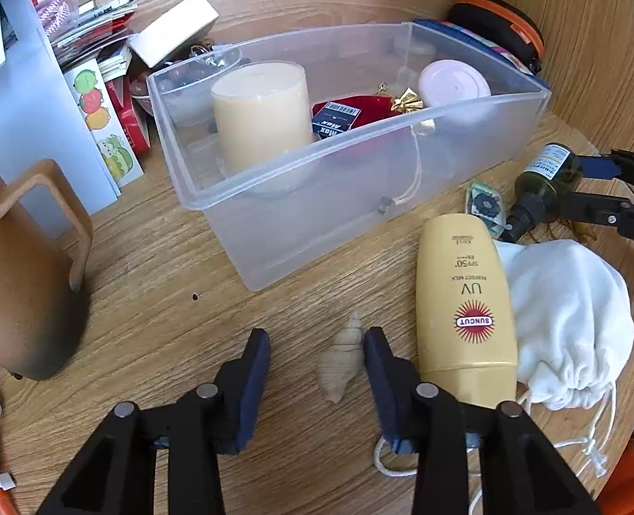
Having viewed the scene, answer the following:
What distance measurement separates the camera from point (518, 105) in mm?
129

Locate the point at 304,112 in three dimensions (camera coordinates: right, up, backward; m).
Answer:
(-0.007, 0.078, -0.141)

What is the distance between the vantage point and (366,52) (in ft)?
0.722

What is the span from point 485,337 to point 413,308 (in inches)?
1.69

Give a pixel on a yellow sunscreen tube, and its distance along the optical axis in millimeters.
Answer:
(464, 308), 107 millimeters

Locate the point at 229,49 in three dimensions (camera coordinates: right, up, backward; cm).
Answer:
(-6.5, 15.4, -16.5)

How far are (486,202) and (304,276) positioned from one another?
12.3 centimetres

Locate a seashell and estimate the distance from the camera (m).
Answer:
(340,362), 0.116 m

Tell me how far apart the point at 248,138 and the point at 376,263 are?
94 mm

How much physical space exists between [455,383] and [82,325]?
193 millimetres

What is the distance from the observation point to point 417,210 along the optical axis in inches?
6.69

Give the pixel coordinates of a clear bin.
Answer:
[365,205]

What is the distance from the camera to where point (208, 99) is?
19.4 cm

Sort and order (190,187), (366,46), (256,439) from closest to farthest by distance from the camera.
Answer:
(190,187) < (256,439) < (366,46)

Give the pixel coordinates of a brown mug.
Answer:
(5, 284)

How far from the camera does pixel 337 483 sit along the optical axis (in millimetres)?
92

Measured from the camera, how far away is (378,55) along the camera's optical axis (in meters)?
0.228

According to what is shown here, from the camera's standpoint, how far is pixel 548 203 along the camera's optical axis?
0.140 metres

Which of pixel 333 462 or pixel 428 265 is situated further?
pixel 428 265

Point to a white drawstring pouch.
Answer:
[571, 317]

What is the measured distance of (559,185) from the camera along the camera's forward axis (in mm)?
133

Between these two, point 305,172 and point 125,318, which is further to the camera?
point 125,318
